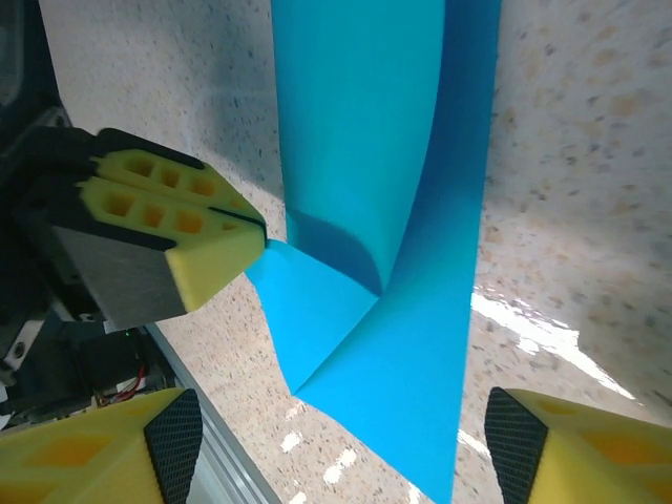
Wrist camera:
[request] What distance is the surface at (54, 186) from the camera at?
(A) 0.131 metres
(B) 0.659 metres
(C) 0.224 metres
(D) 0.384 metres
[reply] A
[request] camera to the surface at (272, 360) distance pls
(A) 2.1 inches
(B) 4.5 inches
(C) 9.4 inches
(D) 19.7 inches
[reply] C
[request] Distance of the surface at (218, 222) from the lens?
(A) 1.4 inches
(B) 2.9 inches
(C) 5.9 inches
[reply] C
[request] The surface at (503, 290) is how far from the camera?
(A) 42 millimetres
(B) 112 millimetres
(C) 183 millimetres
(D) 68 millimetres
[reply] B
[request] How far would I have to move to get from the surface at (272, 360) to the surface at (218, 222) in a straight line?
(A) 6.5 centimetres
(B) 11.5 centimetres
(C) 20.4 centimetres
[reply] B
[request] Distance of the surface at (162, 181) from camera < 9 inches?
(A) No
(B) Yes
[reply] B
